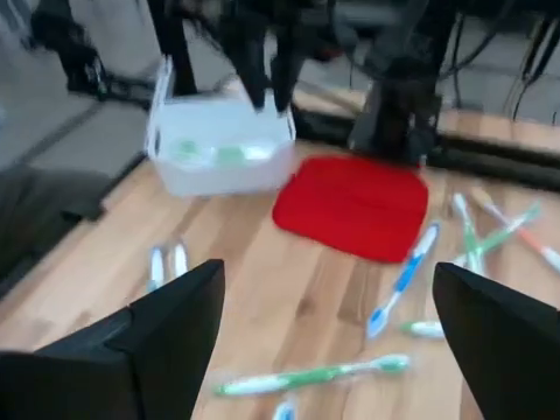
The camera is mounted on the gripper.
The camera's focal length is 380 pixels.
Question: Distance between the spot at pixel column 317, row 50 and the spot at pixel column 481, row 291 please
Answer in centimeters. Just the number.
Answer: 34

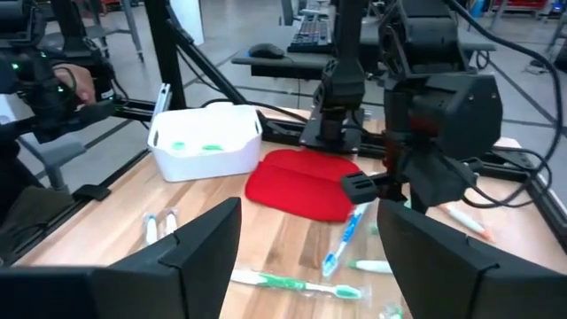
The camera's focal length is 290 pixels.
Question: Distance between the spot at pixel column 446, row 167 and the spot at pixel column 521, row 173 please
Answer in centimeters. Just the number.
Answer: 34

